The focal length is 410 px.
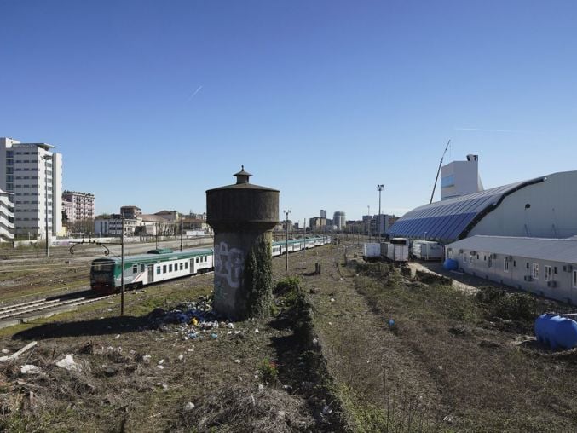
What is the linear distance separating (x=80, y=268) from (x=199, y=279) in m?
17.9

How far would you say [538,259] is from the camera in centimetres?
2940

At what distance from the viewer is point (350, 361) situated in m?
13.8

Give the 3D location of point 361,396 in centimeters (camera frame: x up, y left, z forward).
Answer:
(-469, -190, 1080)

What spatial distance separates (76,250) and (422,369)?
78.1m

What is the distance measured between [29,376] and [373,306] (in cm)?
1762

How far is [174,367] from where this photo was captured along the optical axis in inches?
536

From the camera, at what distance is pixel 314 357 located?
1340 centimetres

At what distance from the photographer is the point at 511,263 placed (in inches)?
1320

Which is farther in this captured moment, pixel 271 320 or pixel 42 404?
pixel 271 320

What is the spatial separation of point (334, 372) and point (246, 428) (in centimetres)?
404

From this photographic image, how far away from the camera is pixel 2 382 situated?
10.7 meters

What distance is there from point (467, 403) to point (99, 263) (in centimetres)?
2601

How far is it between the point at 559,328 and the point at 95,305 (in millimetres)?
24318

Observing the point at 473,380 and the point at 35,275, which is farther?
the point at 35,275

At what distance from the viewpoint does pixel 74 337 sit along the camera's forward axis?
1743 cm

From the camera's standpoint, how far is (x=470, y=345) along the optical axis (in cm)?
1564

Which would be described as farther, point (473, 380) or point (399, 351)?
point (399, 351)

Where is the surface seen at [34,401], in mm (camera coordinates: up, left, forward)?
(-4391, 6042, 9821)

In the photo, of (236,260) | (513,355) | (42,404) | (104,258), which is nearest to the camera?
(42,404)

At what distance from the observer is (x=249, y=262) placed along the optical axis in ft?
67.2

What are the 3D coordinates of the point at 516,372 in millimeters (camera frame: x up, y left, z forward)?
(-4790, -7024, 12816)

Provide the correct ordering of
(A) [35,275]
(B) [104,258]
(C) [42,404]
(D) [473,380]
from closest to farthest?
(C) [42,404], (D) [473,380], (B) [104,258], (A) [35,275]
